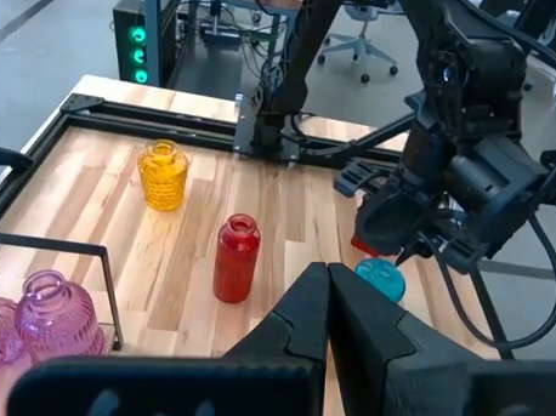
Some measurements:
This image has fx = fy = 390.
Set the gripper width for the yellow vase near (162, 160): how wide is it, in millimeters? 67 mm
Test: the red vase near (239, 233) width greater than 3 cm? Yes
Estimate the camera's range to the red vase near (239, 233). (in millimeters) 457 mm
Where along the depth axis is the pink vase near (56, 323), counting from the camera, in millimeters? 326 mm
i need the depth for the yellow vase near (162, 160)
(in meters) 0.574 m
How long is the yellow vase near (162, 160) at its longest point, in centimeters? 10.6 cm
